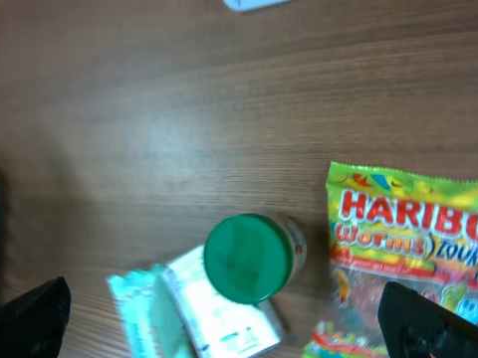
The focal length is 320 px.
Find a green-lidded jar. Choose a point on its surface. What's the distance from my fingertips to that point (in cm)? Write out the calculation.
Where the fingertips would meet: pixel (223, 296), depth ≈ 9.5 cm
Green-lidded jar: pixel (247, 260), depth ≈ 23.6 cm
Ahead = object depth - fingertip depth = 23.6 - 9.5 = 14.1 cm
Right of the fingertips ≈ 1.7 cm
Down from the fingertips ≈ 2.5 cm
Total distance = √(ahead² + right² + down²) = √(14.1² + 1.7² + 2.5²) = 14.4 cm
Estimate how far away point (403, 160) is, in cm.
27.4
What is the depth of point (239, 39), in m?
0.35
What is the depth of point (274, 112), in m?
0.33
